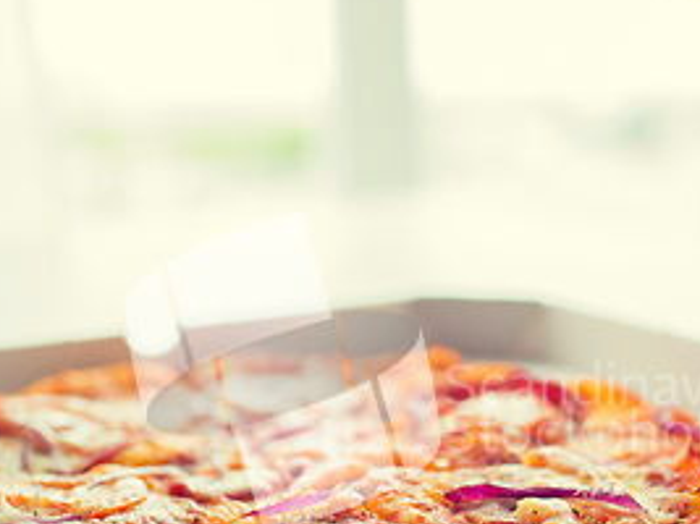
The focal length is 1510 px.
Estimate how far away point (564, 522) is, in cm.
45.8
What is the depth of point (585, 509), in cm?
46.7
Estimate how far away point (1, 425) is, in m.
0.578
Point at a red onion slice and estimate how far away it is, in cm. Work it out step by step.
Position in the image: (536, 493)
Endpoints: (447, 493), (641, 504)
Apparent size = √((641 − 447)² + (504 − 493)²) = 194 px
Physical size ≈ 6.2 cm
Distance from the camera = focal length × physical size ÷ apparent size = 1510 × 6.2 ÷ 194 = 48.3 cm
